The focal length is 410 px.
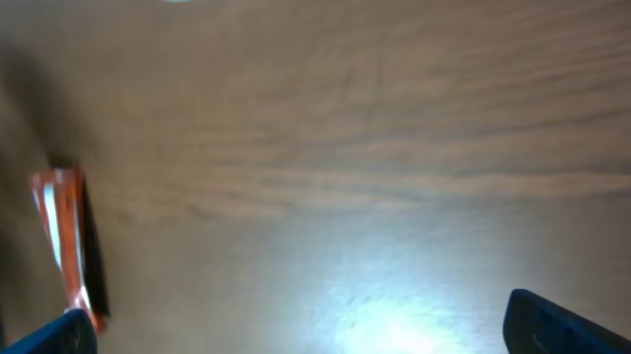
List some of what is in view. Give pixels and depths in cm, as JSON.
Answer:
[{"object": "candy bar", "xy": [68, 244], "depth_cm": 36.6}]

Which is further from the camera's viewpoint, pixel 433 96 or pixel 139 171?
pixel 139 171

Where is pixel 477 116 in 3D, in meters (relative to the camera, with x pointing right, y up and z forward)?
(0.106, 0.039, 0.275)

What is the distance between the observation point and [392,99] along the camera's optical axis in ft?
0.950

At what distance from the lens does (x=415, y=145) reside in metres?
0.289

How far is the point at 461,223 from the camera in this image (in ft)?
0.943

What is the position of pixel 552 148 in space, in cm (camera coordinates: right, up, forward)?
(14.9, 1.8, 26.5)

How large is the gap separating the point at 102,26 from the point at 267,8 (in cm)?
16.3

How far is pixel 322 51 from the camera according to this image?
0.299 m

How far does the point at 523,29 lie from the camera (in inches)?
10.25

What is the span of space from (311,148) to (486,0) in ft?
0.493

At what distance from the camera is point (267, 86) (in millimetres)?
316

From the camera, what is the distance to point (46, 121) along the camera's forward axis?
391 millimetres

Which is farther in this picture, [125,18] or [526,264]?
[125,18]

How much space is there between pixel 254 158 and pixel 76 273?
210mm

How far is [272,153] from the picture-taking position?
322mm

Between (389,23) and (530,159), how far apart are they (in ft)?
0.422

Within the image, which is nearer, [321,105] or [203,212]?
[321,105]
